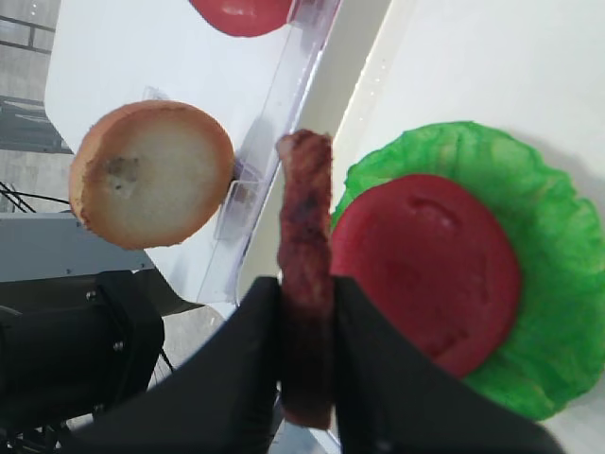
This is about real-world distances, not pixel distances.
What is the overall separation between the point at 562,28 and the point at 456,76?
0.043 metres

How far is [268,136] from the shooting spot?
0.955 feet

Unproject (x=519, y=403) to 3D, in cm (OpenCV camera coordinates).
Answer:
(7.3, 6.5, 15.8)

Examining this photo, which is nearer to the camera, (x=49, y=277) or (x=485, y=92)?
(x=485, y=92)

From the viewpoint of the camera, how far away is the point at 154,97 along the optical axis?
38.1cm

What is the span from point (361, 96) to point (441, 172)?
0.251 ft

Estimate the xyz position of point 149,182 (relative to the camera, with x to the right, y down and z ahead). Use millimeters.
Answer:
(-89, -17, 265)

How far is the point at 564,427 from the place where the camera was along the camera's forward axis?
171mm

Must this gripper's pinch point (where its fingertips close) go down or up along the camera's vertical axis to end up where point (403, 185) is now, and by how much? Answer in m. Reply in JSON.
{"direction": "up", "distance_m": 0.036}

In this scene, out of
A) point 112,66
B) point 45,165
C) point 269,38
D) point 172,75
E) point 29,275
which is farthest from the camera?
point 45,165

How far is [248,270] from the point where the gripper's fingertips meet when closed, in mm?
152

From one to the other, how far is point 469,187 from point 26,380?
35.8cm

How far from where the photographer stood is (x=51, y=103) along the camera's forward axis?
0.565m

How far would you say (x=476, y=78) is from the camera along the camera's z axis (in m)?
0.197

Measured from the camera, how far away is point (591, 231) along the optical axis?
0.476 ft

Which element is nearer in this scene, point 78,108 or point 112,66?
point 112,66

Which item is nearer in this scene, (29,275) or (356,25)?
(356,25)

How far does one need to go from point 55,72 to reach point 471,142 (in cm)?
54.2

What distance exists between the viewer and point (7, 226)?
811 millimetres

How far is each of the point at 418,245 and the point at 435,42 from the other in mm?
97

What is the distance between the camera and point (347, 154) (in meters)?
0.246

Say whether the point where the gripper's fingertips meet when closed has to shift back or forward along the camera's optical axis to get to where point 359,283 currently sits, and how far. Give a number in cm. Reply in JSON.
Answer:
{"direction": "forward", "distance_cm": 7.4}

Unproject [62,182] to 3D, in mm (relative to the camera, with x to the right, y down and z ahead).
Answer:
(-1640, -204, 3146)

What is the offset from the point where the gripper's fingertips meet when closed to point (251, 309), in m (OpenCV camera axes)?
(-0.011, -0.005, -0.025)

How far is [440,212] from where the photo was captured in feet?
0.562

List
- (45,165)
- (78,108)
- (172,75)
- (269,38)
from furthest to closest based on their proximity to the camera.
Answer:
(45,165), (78,108), (172,75), (269,38)

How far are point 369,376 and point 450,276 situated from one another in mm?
105
